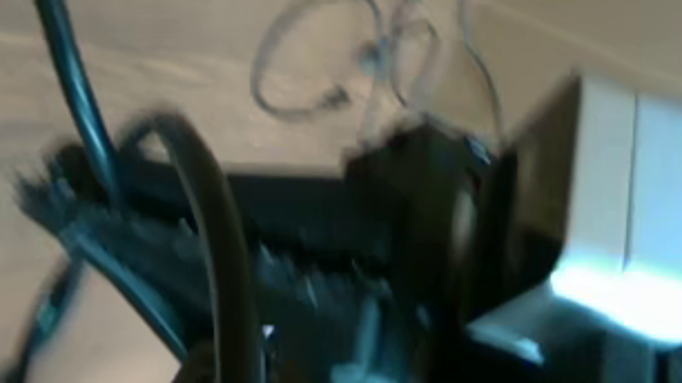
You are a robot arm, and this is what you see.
the point at x=195, y=12 camera distance = 480 mm.
range to the point at x=228, y=25 = 518 mm.
farther one between the point at x=567, y=379 and the point at x=119, y=252 = The point at x=119, y=252.
sensor-to-point at x=502, y=74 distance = 908 mm.
the point at x=241, y=165 z distance from camera = 651 mm.
